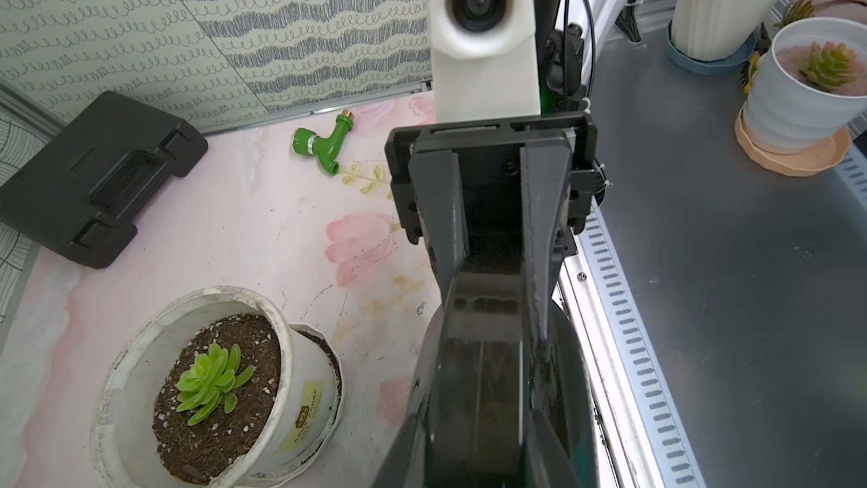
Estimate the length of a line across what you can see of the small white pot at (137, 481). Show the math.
Real size ≈ 20.2 cm
Edge pixels: (127, 344), (283, 482)
Size in the image = √((283 − 127)² + (482 − 344)²) = 208 px
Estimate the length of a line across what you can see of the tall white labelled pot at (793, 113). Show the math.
Real size ≈ 13.8 cm
Edge pixels: (779, 31), (846, 123)
Size in the image = √((846 − 779)² + (123 − 31)²) = 114 px
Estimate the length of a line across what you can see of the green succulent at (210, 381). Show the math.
Real size ≈ 5.4 cm
Edge pixels: (194, 360), (232, 410)
Size in the image = √((232 − 194)² + (410 − 360)²) = 63 px
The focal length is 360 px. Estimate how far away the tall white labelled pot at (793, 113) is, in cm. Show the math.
Distance = focal length × real size ÷ size in the image = 360 × 13.8 ÷ 114 = 43.6 cm
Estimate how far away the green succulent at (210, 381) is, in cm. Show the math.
Distance = focal length × real size ÷ size in the image = 360 × 5.4 ÷ 63 = 30.9 cm
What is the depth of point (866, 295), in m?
0.421
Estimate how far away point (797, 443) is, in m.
0.368
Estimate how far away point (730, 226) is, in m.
0.472
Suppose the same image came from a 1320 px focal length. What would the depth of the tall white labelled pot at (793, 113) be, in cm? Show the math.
Distance = focal length × real size ÷ size in the image = 1320 × 13.8 ÷ 114 = 159.8 cm
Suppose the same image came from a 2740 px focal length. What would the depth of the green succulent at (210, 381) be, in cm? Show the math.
Distance = focal length × real size ÷ size in the image = 2740 × 5.4 ÷ 63 = 234.9 cm
